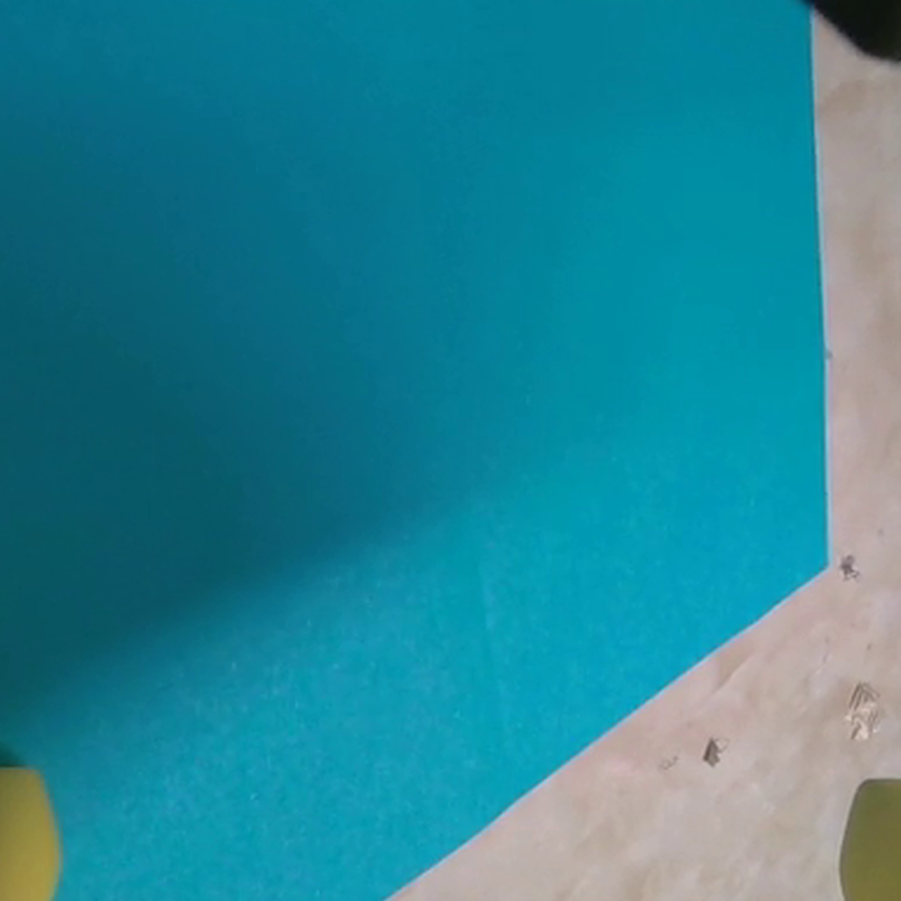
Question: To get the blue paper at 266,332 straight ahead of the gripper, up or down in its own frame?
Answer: up

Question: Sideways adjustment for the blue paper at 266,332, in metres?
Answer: left 0.020 metres

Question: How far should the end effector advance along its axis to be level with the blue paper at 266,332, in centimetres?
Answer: around 3.0 centimetres

